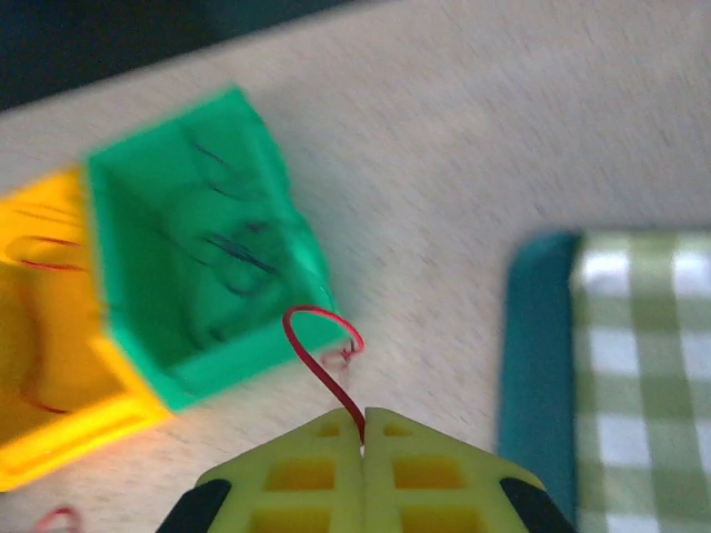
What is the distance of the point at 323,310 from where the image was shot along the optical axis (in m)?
0.251

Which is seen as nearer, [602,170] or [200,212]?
[602,170]

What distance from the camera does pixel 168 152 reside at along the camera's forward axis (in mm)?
308

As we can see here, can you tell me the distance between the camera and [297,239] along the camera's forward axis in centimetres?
24.0

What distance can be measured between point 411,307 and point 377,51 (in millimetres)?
242

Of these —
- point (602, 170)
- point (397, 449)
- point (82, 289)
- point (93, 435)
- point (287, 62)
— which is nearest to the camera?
point (397, 449)

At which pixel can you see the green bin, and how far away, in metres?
[200, 255], 0.334 metres

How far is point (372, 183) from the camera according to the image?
0.337 meters

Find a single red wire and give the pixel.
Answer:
(291, 333)

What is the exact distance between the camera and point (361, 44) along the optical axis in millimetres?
396

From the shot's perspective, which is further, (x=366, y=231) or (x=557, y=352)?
(x=366, y=231)

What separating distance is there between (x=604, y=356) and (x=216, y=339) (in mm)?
249

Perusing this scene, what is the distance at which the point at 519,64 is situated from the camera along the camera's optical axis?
353mm

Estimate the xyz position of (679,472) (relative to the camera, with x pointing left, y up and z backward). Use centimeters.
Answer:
(-16.7, -10.5, -22.3)

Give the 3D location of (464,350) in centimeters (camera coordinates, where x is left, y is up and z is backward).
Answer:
(-6.8, -5.0, -27.6)

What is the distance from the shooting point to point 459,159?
0.330 m

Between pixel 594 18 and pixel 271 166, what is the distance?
303 mm

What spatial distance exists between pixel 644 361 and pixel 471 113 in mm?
215

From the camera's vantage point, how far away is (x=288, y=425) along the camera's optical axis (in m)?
0.279
